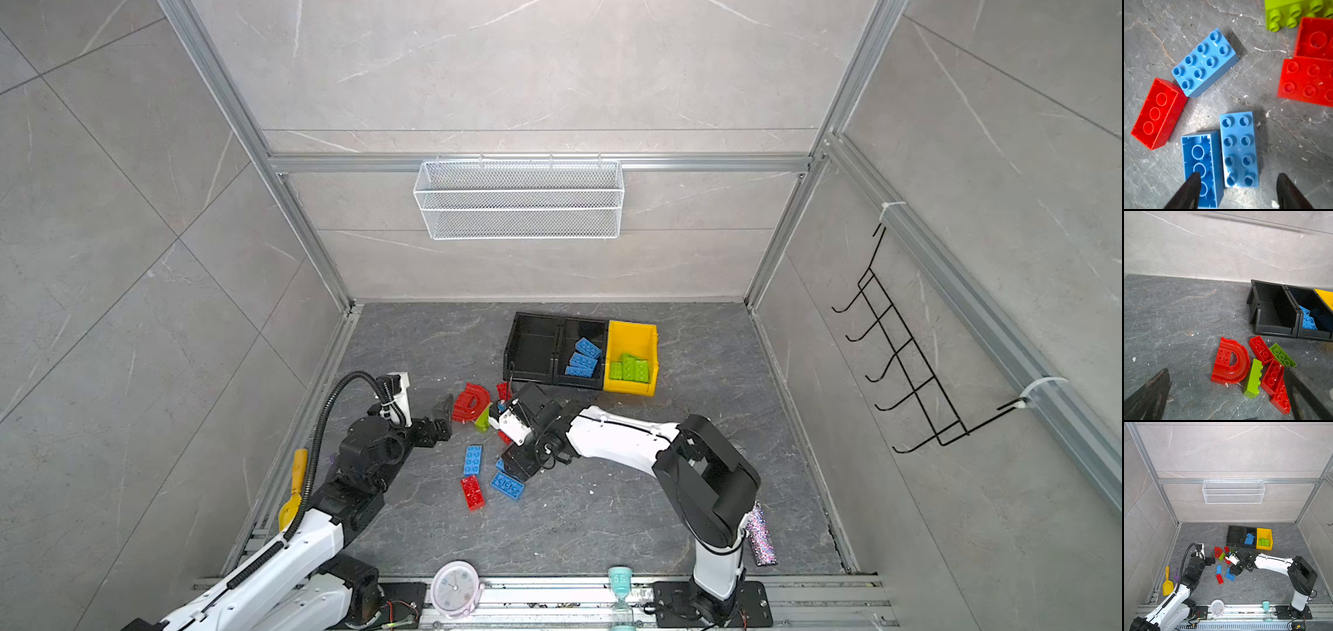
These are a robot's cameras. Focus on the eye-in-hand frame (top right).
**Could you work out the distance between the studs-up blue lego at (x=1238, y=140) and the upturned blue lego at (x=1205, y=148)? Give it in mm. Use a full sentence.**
Taking depth into account, the studs-up blue lego at (x=1238, y=140) and the upturned blue lego at (x=1205, y=148) are 34 mm apart.

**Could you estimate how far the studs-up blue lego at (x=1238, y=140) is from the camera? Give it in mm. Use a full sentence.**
The estimated depth of the studs-up blue lego at (x=1238, y=140) from the camera is 122 mm.

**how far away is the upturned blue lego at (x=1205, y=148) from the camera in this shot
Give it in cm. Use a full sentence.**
The distance between the lens and the upturned blue lego at (x=1205, y=148) is 12.9 cm.

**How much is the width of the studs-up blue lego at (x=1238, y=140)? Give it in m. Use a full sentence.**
To grasp the studs-up blue lego at (x=1238, y=140), the gripper must open about 0.031 m.

